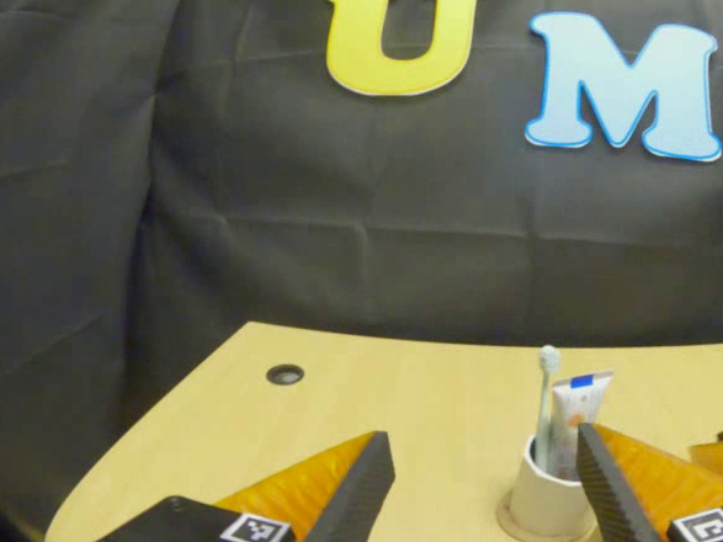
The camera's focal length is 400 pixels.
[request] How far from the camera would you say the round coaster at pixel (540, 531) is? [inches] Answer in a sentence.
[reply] The estimated depth of the round coaster at pixel (540, 531) from the camera is 10.6 in.
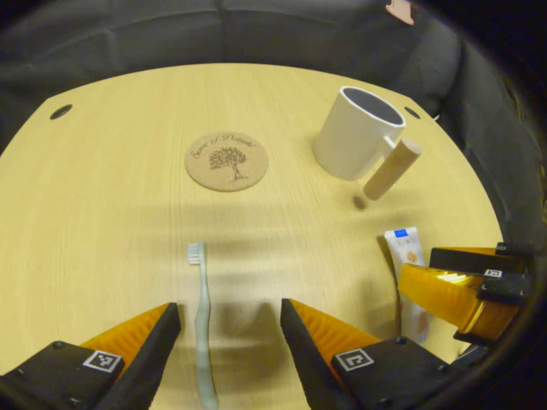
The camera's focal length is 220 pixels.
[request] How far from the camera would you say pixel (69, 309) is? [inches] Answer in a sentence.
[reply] The estimated depth of pixel (69, 309) from the camera is 4.9 in.
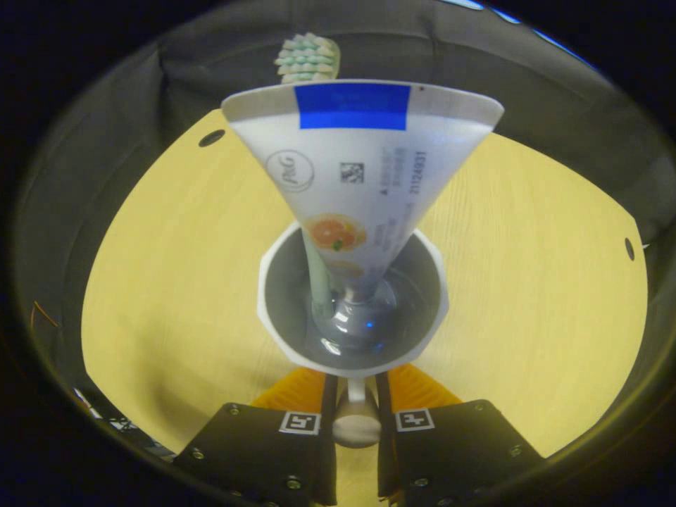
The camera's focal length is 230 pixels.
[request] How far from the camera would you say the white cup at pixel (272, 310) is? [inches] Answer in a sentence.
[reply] The estimated depth of the white cup at pixel (272, 310) from the camera is 3.5 in.
